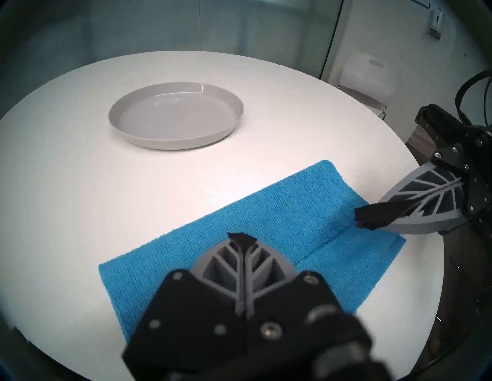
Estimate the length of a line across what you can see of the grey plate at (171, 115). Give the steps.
Real size ≈ 17.9 cm
Edge pixels: (108, 115), (241, 115)
Apparent size = 241 - 108 = 133 px
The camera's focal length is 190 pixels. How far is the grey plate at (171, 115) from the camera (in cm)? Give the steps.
Depth = focal length · real size / apparent size = 190 · 17.9 / 133 = 25.6 cm
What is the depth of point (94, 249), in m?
0.12
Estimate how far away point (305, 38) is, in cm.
120.4
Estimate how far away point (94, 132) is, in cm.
22.2
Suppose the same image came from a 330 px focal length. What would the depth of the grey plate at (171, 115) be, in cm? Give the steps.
Depth = focal length · real size / apparent size = 330 · 17.9 / 133 = 44.4 cm
